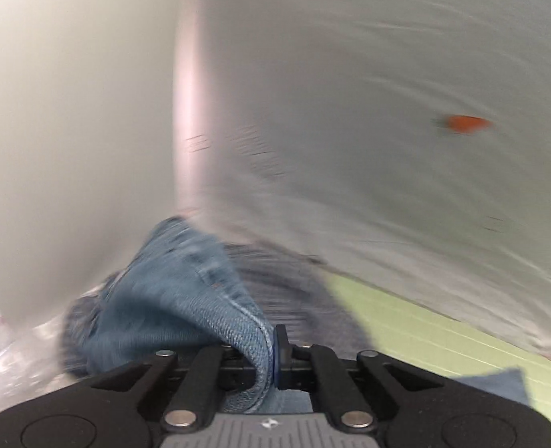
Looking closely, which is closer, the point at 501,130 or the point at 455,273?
the point at 501,130

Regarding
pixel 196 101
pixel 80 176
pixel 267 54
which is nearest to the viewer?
pixel 80 176

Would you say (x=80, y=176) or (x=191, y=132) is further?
(x=191, y=132)

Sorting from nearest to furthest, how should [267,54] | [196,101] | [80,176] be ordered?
[80,176]
[267,54]
[196,101]

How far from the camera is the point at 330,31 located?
1.074ft

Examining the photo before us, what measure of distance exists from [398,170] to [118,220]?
16.01 inches

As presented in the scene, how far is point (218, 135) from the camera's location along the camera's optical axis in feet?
1.61

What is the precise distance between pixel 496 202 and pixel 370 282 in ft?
0.88

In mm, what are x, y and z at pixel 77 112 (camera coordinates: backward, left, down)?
(-257, 210, -129)

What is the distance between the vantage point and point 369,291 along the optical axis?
0.51m

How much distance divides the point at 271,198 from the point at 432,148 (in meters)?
0.28

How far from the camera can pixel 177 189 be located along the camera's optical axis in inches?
19.42

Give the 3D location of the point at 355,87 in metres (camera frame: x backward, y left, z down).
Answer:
(-0.364, -0.107, -0.186)

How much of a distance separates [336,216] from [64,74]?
1.473 ft

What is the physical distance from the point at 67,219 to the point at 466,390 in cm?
38.2

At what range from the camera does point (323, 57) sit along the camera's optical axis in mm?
355

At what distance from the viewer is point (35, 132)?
217mm

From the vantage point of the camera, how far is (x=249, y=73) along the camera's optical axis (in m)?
0.41

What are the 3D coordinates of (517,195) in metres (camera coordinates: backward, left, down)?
(-0.333, -0.353, -0.056)

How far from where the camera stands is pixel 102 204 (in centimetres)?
34.2

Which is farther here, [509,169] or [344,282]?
[344,282]

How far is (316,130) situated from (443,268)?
322mm

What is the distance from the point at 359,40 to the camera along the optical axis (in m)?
0.32
